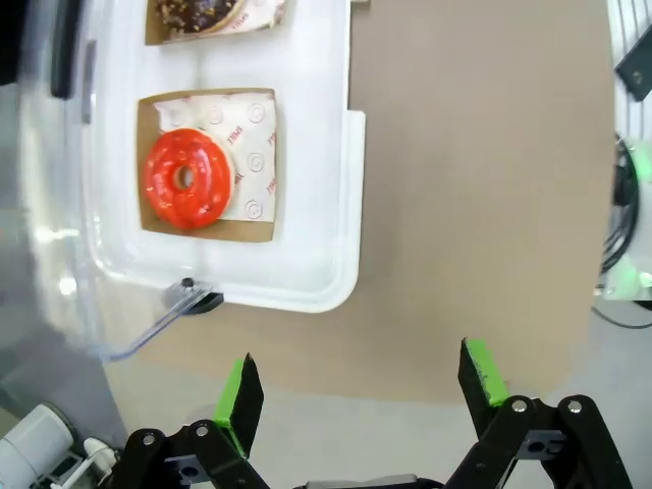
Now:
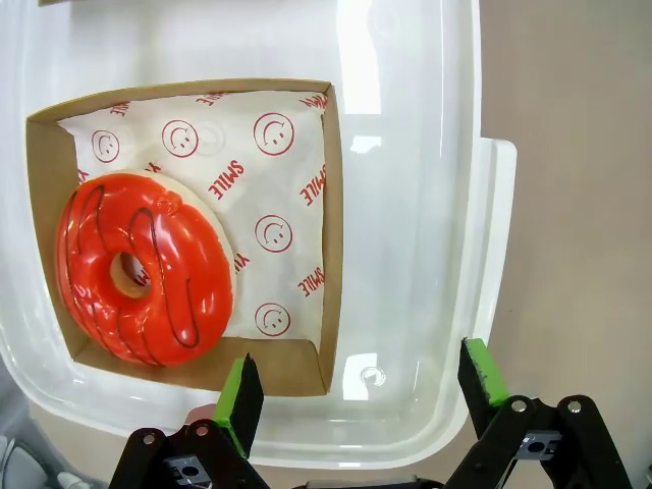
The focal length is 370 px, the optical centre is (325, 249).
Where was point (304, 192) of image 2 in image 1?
[268, 140]
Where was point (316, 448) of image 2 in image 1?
[270, 292]
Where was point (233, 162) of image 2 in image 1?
[238, 126]
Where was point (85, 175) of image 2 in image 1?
[164, 131]
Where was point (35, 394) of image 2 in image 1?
[107, 266]
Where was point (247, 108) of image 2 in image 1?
[244, 100]
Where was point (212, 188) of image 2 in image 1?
[228, 140]
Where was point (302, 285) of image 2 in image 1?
[267, 189]
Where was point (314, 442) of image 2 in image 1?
[270, 288]
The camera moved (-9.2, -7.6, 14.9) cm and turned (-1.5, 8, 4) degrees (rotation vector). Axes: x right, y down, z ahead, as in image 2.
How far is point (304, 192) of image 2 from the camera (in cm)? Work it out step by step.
Same point in image 1: (268, 140)
Lens distortion: small
With the camera's turn undone = (268, 140) rotated by (1.5, -8, -4) degrees = (205, 132)
Disparity in x = 205 - 304 = -99 px
Pixels from centre = 205 - 325 = -120 px
Depth = (focal length * move right - pixels from centre * move ahead) / disparity = (370 * (-9.2) - (-120) * 14.9) / (-99) = (-3404 - (-1788)) / (-99) = -1616 / (-99) = 16.3 cm
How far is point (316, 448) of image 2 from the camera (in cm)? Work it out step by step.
Same point in image 1: (270, 292)
Lens distortion: too large to triangulate
Depth ≈ 18.9 cm
